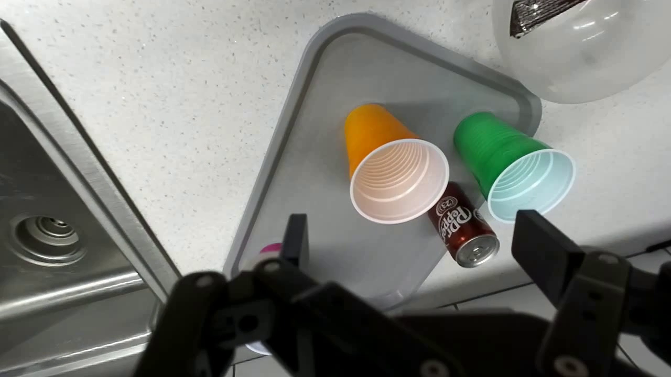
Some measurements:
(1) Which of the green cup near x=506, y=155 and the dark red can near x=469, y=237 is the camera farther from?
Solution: The dark red can.
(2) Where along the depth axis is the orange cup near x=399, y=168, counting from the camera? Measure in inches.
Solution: About 16.0 inches.
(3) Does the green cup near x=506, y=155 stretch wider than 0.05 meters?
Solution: Yep.
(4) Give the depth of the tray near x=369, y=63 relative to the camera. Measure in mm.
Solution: About 399 millimeters.
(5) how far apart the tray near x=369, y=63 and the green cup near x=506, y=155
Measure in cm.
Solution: About 16.6 centimeters.
